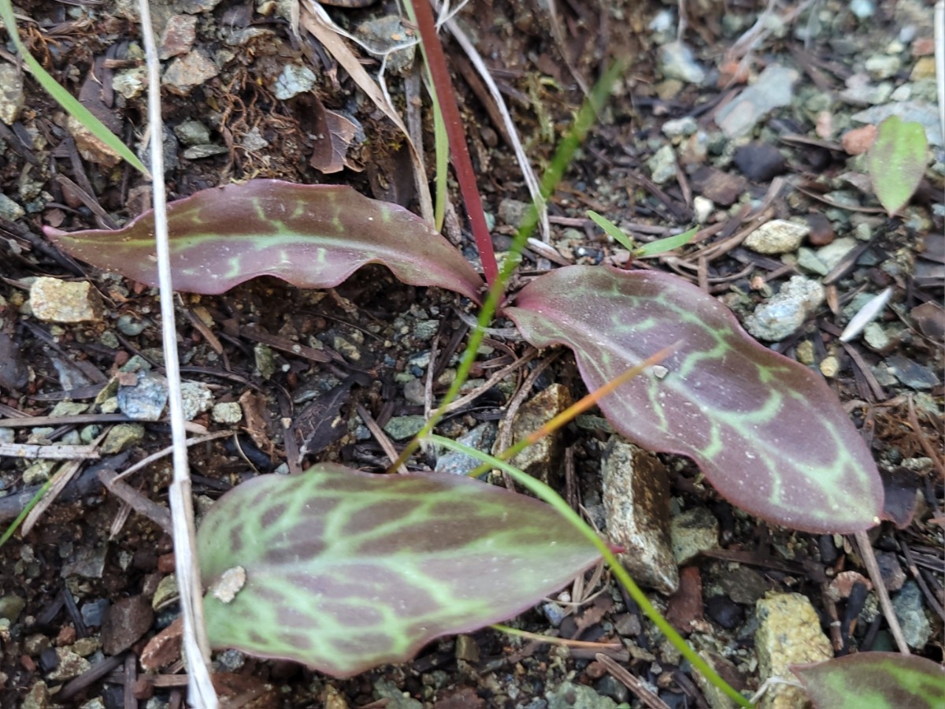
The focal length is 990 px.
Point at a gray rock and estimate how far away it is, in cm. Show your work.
Pixel: (639, 514)
Edges: (618, 436), (661, 592)
Apparent size = sqrt((661 - 618)**2 + (592 - 436)**2) = 162 px
True size ~ 3.1 cm
Depth = focal length * true size / apparent size = 990 * 3.1 / 162 = 18.9 cm
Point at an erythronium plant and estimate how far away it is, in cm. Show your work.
Pixel: (427, 543)
Edges: (47, 231), (864, 446)
Apparent size = sqrt((864 - 47)**2 + (446 - 231)**2) = 845 px
True size ~ 15.4 cm
Depth = focal length * true size / apparent size = 990 * 15.4 / 845 = 18.0 cm
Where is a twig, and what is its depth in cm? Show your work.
Pixel: (509, 124)
Edges: (453, 20), (550, 235)
Apparent size = sqrt((550 - 453)**2 + (235 - 20)**2) = 236 px
True size ~ 5.4 cm
Depth = focal length * true size / apparent size = 990 * 5.4 / 236 = 22.7 cm
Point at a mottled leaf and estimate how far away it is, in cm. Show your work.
Pixel: (277, 240)
Edges: (46, 232), (454, 247)
Apparent size = sqrt((454 - 46)**2 + (247 - 232)**2) = 408 px
True size ~ 8.2 cm
Depth = focal length * true size / apparent size = 990 * 8.2 / 408 = 19.9 cm
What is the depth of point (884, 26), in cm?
24.8
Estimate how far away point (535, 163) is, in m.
0.239
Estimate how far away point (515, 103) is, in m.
0.237
